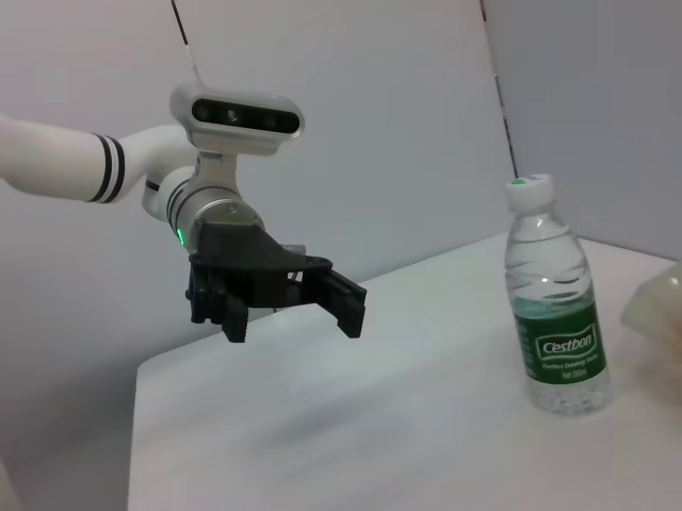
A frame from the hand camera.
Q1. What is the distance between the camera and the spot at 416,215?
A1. Roughly 94.2 centimetres.

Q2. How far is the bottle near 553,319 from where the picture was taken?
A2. That's 46.2 centimetres.

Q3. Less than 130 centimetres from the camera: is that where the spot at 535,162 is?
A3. yes

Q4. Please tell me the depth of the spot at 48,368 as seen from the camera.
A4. Looks like 83.0 centimetres.

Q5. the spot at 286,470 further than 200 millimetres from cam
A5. yes

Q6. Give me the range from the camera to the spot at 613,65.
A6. Approximately 69.8 centimetres.

